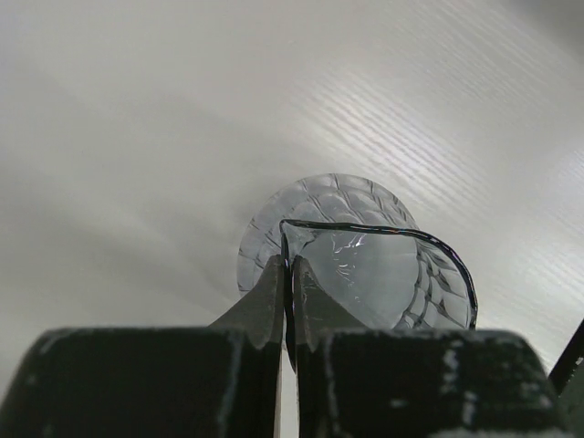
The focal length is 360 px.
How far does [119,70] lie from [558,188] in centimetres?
31.5

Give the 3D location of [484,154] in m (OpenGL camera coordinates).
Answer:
(0.135, 0.048, -0.252)

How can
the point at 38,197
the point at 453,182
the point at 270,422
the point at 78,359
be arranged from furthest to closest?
1. the point at 453,182
2. the point at 38,197
3. the point at 270,422
4. the point at 78,359

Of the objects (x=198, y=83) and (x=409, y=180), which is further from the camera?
(x=409, y=180)

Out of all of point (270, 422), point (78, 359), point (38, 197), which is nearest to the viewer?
point (78, 359)

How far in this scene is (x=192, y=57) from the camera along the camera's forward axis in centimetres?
22.2

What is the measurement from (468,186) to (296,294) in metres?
0.201

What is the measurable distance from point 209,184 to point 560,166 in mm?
255

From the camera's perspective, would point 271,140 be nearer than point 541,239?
Yes

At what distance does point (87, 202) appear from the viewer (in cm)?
22.2

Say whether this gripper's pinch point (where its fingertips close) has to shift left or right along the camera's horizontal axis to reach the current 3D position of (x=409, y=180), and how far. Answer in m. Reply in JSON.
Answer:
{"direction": "right", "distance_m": 0.081}

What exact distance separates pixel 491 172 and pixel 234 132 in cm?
18.3

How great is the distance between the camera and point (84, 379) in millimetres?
32

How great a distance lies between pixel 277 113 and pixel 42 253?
17.3 cm

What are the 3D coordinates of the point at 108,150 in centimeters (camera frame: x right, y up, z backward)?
(-11.6, 4.5, -22.0)

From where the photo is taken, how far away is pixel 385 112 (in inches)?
9.47

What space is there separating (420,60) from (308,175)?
10.9 cm

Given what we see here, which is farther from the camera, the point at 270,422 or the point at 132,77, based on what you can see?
the point at 132,77

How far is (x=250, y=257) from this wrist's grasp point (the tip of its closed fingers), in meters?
0.075

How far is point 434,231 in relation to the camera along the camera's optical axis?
0.829 ft

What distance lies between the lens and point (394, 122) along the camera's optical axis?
0.794 feet

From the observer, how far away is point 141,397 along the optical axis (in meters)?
0.031

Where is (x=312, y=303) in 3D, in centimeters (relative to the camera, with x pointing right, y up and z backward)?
(0.5, -2.1, -9.4)

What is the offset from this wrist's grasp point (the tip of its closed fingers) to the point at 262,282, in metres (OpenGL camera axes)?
(-0.008, -0.001, 0.038)

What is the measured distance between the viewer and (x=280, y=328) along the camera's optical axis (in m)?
0.078

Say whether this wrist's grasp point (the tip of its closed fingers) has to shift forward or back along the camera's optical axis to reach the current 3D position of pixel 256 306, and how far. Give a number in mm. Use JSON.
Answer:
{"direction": "back", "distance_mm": 58}

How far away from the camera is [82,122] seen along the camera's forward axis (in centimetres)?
21.7
